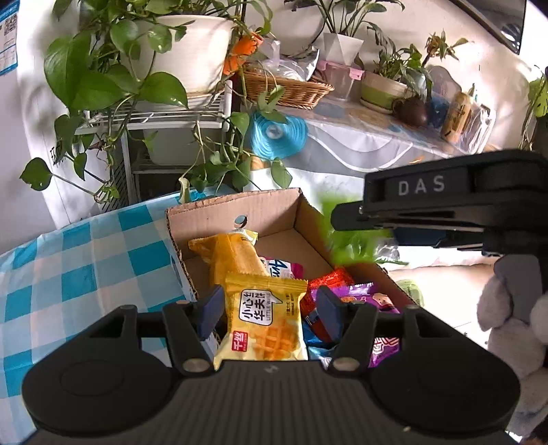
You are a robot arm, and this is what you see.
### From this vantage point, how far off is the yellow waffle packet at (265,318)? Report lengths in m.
0.185

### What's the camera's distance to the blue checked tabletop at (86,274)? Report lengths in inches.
11.0

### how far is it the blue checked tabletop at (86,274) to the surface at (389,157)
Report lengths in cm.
58.1

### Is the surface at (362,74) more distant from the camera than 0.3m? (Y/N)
Y

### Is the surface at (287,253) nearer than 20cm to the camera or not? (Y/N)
N

